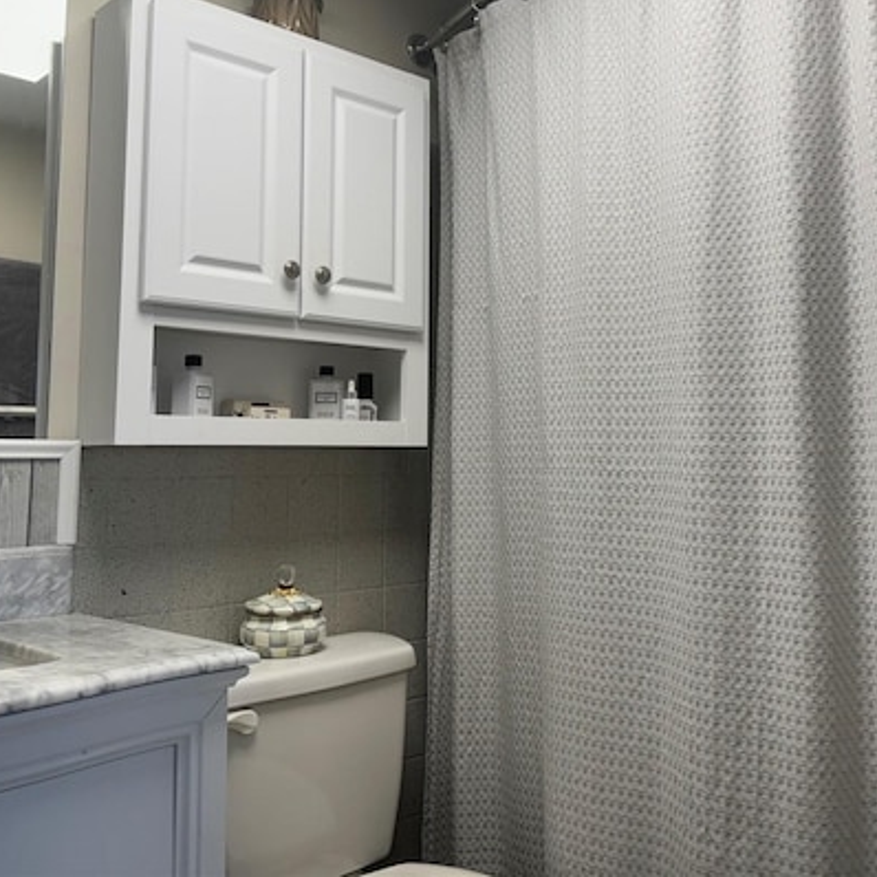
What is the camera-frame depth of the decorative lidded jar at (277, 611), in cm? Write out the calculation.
Opposite edges: (285, 564), (285, 658)
Real span across the line of sight ≈ 17.9 cm
Apparent span = 658 − 564 = 94 px
Focal length ≈ 910 px
Depth = focal length × real span ÷ apparent span = 910 × 17.9 ÷ 94 = 173.3 cm
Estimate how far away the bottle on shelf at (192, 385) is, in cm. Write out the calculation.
Opposite edges: (192, 353), (192, 416)
Real span across the line of sight ≈ 11.7 cm
Apparent span = 416 − 353 = 63 px
Depth = focal length × real span ÷ apparent span = 910 × 11.7 ÷ 63 = 169.0 cm
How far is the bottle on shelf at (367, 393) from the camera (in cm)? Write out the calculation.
Opposite edges: (364, 371), (370, 420)
Real span across the line of sight ≈ 10.7 cm
Apparent span = √((370 − 364)² + (420 − 371)²) = 49 px
Depth = focal length × real span ÷ apparent span = 910 × 10.7 ÷ 49 = 198.7 cm
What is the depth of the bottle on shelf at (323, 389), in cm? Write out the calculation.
Opposite edges: (326, 365), (324, 419)
Real span across the line of sight ≈ 11.2 cm
Apparent span = √((326 − 324)² + (419 − 365)²) = 54 px
Depth = focal length × real span ÷ apparent span = 910 × 11.2 ÷ 54 = 188.7 cm
